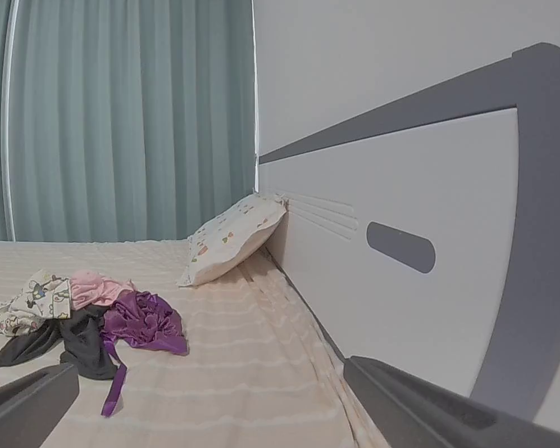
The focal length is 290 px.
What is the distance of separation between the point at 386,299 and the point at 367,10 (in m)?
0.456

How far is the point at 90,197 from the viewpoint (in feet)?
5.443

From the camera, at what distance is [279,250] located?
3.517ft

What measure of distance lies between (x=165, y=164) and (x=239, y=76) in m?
0.758

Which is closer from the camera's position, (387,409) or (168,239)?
(387,409)

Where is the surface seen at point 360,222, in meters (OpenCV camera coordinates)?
(0.136, -0.002, 0.498)

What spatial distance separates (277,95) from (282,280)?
754 millimetres

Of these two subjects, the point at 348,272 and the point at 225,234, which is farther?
the point at 225,234

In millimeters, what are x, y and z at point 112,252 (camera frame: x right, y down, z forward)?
(-811, 143, 1258)

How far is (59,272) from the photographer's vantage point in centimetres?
90.3

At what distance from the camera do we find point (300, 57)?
2.689ft

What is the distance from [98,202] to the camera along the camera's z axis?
66.09 inches

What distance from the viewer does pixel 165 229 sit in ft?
5.979

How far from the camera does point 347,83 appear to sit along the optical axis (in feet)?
1.760

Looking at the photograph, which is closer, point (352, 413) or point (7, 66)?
point (352, 413)

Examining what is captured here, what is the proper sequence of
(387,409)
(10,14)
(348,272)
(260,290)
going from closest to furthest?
(387,409)
(348,272)
(260,290)
(10,14)

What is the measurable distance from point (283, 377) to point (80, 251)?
1.241m

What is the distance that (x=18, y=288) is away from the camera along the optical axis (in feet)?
2.347

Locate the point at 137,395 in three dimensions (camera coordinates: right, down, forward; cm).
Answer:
(-22.2, 29.0, 40.1)

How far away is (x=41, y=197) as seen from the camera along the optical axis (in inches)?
61.71

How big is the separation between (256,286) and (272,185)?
45.1 cm

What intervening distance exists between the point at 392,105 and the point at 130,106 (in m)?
1.765

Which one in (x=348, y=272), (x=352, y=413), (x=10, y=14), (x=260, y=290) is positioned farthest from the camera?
(x=10, y=14)
